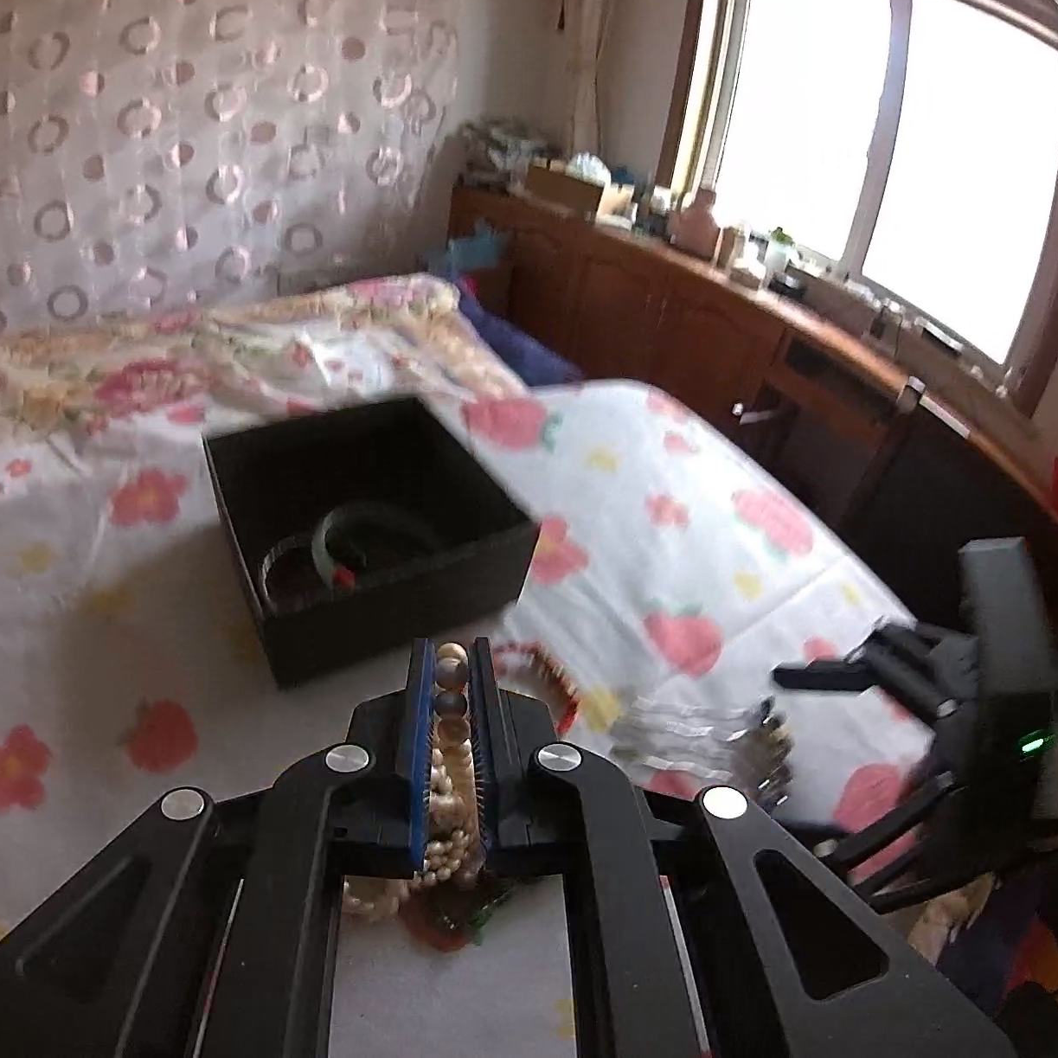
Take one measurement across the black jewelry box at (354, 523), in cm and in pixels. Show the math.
True span ≈ 14.0 cm
Edges: (237, 566), (490, 475)
Span in pixels = √((490 - 237)² + (566 - 475)²) = 269 px
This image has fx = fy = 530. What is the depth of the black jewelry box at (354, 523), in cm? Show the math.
Depth = focal length · true span / span in pixels = 530 · 14.0 / 269 = 27.6 cm
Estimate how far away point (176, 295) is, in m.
1.65
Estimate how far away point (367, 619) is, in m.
0.21
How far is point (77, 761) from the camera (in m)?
0.17
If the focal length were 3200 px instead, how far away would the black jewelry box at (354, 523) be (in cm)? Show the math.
Depth = focal length · true span / span in pixels = 3200 · 14.0 / 269 = 166.5 cm
